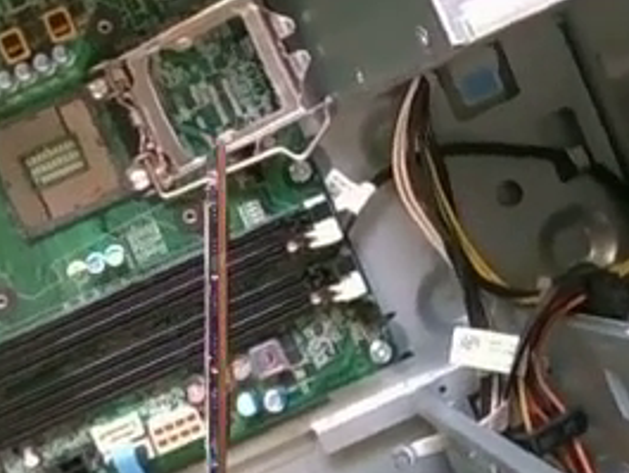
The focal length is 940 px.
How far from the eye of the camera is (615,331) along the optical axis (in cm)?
29.6

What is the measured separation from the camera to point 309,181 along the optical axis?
1.137ft

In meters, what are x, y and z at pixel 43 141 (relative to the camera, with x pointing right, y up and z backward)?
(-0.097, 0.034, -0.327)

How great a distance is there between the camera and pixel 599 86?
14.67 inches

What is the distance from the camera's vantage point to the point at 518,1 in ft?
0.69

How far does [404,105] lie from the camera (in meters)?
0.34

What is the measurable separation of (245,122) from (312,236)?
48mm

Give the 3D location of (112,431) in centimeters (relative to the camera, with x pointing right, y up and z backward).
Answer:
(-7.3, -7.0, -33.0)

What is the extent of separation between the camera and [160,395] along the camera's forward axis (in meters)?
0.33

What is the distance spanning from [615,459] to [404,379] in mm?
76

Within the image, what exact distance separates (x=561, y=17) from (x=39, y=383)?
0.24 metres

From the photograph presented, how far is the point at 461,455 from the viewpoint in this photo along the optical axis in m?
0.34

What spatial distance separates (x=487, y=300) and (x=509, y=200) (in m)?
0.04

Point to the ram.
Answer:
(212, 345)

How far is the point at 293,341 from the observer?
34.6 cm
